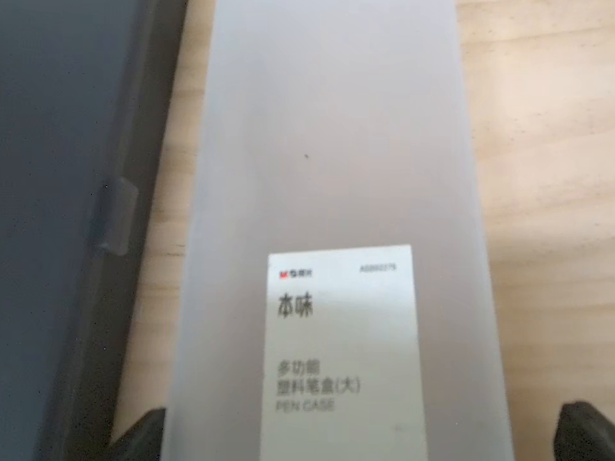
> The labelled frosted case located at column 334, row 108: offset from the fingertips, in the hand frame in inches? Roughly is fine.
Left by 0 inches, then up by 2 inches, then forward by 2 inches
